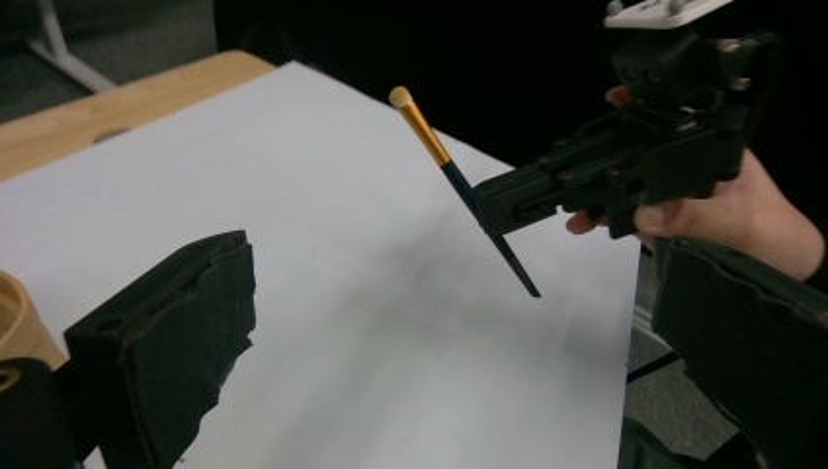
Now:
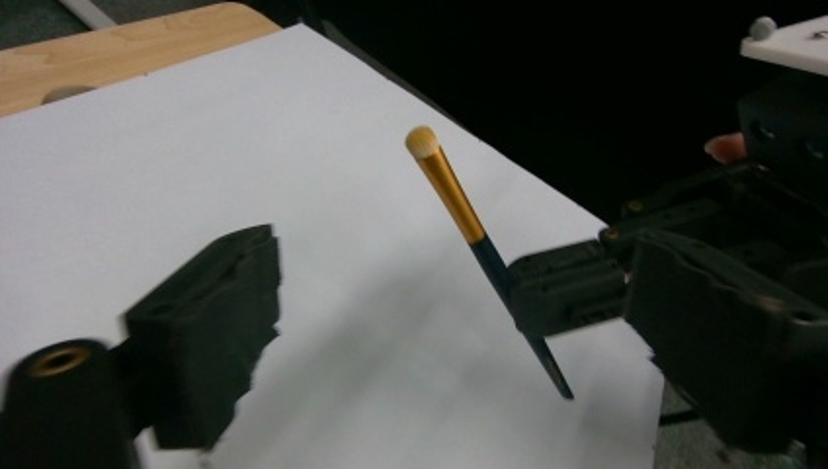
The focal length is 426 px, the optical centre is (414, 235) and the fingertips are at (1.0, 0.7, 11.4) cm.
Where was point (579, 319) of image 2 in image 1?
[523, 212]
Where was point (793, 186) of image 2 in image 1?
[661, 109]
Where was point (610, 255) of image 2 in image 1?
[543, 170]
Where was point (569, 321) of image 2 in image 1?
[517, 216]
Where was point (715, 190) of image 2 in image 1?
[614, 123]
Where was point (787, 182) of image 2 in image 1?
[657, 108]
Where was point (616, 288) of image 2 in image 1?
[547, 188]
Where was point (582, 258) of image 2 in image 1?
[523, 175]
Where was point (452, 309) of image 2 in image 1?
[448, 266]
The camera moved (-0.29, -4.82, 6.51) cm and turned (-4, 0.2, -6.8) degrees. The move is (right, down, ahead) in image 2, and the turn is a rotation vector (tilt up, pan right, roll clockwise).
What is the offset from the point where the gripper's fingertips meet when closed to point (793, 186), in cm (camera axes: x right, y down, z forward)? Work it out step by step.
Match in image 1: (661, 109)
Lens distortion: small
Corrected for the turn = (661, 109) rotated by (4, -0.2, 6.8) degrees = (679, 107)
Disparity in x = 679 − 793 = -114 px
Pixels from centre = 679 − 414 = 265 px
Depth = (focal length × move right − pixels from centre × move ahead) ÷ disparity = (426 × (-0.29) − 265 × 6.51) ÷ (-114) = (-123.54 − 1725.15) ÷ (-114) = -1848.69 ÷ (-114) = 16.2 cm
Right of the camera ≈ 14.6 cm
Down from the camera ≈ -1.9 cm
From the fingertips = (right, down, depth) − fingertips = (14.6, -1.9, 16.2) − (1.0, 0.7, 11.4) = (13.6, -2.6, 4.8) cm
Is that point where the fingertips would close? no
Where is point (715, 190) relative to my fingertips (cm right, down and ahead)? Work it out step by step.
Match in image 1: (614, 123)
Lens distortion: small
Corrected for the turn = (614, 123) rotated by (4, -0.2, 6.8) degrees = (630, 116)
Disparity in x = 630 − 715 = -85 px
Pixels from centre = 630 − 414 = 216 px
Depth = (focal length × move right − pixels from centre × move ahead) ÷ disparity = (426 × (-0.29) − 216 × 6.51) ÷ (-85) = (-123.54 − 1406.16) ÷ (-85) = -1529.7 ÷ (-85) = 18.0 cm
Right of the camera ≈ 12.9 cm
Down from the camera ≈ -1.9 cm
From the fingertips = (right, down, depth) − fingertips = (12.9, -1.9, 18.0) − (1.0, 0.7, 11.4) = (11.9, -2.6, 6.6) cm
Is that point where the fingertips would close? no
